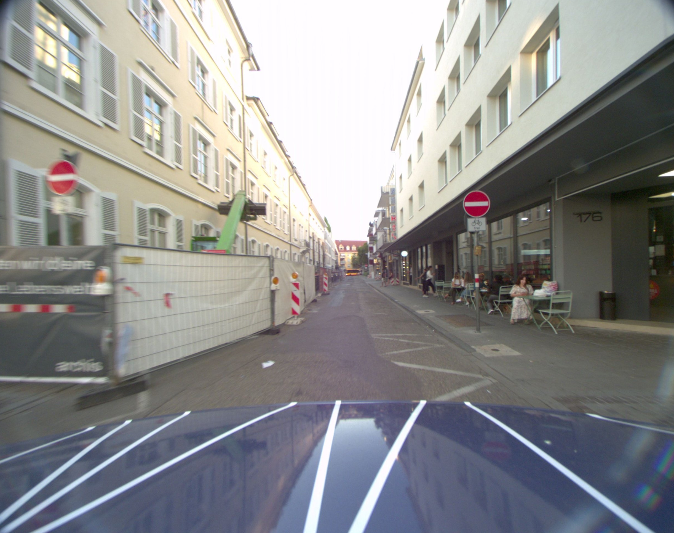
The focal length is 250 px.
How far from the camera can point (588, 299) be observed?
5.54 meters

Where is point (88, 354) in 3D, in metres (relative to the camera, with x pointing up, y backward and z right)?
(-1.10, -3.10, -3.08)

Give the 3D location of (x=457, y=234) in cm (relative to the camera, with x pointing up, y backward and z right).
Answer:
(145, -1138, 546)

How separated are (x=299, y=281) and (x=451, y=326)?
203 inches

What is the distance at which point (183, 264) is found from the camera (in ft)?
13.7

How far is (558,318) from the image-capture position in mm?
5419

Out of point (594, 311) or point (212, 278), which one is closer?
point (212, 278)

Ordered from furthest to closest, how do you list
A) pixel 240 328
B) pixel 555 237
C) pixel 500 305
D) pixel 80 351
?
pixel 500 305 > pixel 555 237 > pixel 240 328 > pixel 80 351

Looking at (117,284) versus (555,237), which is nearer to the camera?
(117,284)

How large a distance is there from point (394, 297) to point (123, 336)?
1337cm

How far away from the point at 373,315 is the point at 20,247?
9313mm

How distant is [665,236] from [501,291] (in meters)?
4.73

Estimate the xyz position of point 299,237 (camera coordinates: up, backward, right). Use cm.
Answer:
(361, -3224, -484)

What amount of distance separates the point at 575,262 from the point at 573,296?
2.46 feet

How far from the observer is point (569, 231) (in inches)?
221

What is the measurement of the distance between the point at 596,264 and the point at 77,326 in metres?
9.39

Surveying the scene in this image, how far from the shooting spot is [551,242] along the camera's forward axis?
19.5ft

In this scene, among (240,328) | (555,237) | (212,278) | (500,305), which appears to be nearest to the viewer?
(212,278)

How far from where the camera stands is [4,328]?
323 centimetres

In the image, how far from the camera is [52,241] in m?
6.00

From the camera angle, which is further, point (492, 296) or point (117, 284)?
point (492, 296)

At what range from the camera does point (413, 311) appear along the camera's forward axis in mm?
9981

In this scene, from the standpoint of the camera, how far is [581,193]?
5144 millimetres
